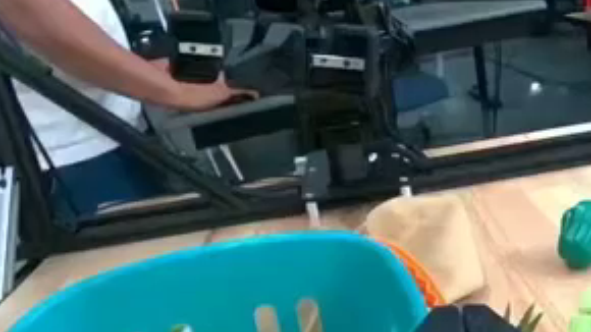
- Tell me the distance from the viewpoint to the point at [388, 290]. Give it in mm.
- Close to 371 mm.
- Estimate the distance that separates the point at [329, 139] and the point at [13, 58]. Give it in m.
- approx 0.333 m
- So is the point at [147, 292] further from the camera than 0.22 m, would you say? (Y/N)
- Y.
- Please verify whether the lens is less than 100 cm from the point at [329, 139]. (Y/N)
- Y.
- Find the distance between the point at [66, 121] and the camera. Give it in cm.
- The depth is 85.1 cm.
